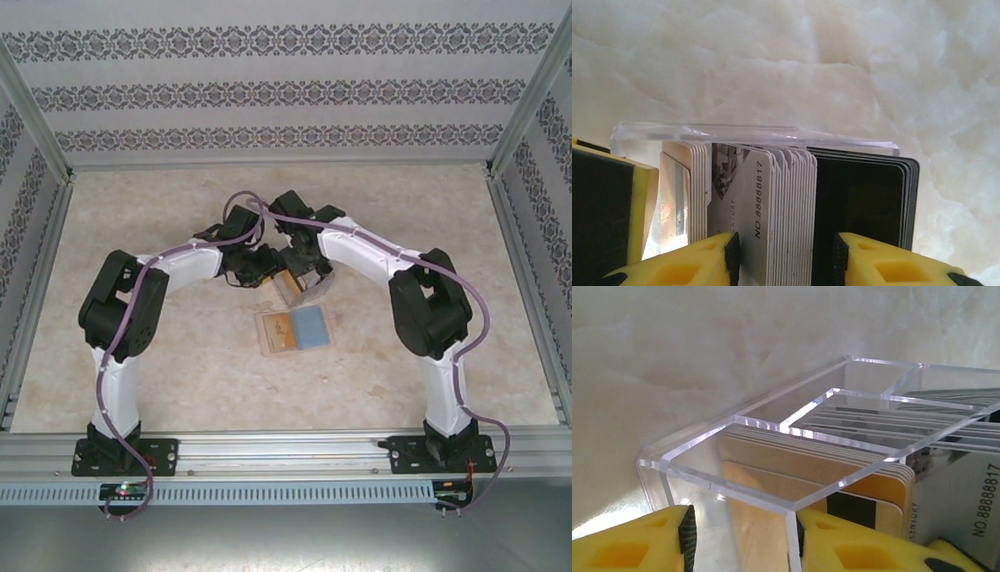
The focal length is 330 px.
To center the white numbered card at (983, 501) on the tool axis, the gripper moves 6.4 cm right and 1.0 cm up.
